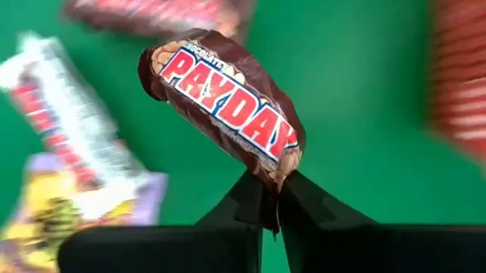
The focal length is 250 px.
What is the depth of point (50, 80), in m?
0.131
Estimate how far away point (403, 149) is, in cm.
16.5
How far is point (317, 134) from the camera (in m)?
0.162
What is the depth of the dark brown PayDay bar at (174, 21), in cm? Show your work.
True size ≈ 8.4 cm
Endpoints: (82, 21), (247, 21)
Size in the image = 247 - 82 = 165 px
Depth = focal length × true size / size in the image = 250 × 8.4 / 165 = 12.7 cm
